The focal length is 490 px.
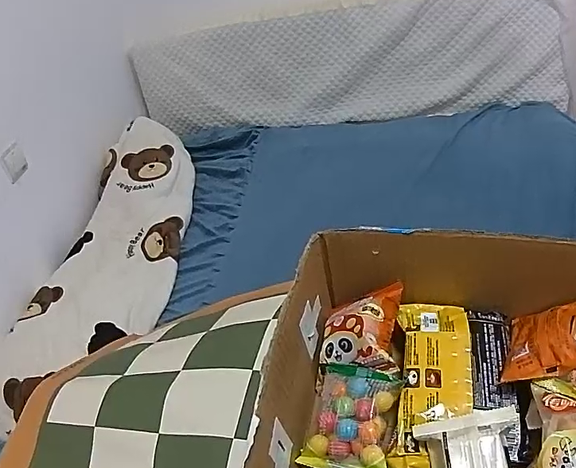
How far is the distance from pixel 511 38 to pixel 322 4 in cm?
62.3

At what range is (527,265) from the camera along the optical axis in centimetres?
38.3

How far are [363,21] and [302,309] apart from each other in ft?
4.517

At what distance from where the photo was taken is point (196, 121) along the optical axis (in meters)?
1.775

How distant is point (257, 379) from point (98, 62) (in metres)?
1.445

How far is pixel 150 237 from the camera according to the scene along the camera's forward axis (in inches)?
50.67

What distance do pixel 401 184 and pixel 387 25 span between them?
61.2cm

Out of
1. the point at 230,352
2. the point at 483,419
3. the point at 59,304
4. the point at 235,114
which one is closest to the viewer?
the point at 483,419

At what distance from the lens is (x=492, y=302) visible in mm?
412

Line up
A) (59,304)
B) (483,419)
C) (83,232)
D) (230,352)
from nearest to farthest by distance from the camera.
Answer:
(483,419)
(230,352)
(59,304)
(83,232)

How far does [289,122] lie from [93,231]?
0.769m

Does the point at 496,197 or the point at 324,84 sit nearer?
the point at 496,197

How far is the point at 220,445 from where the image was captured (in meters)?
0.385

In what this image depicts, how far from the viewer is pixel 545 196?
110.0 centimetres

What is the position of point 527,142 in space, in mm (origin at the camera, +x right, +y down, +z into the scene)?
(681, -303, 1320)

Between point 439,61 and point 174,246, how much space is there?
3.329ft

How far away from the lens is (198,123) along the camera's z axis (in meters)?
1.778

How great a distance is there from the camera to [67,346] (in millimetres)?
977

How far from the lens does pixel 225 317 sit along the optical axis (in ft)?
1.824

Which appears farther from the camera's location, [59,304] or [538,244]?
[59,304]

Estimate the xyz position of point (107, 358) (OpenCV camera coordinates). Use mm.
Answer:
(-220, 133, 546)

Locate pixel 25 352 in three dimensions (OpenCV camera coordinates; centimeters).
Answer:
(-59.5, 21.1, 96.2)

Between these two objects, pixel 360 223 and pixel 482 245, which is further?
pixel 360 223
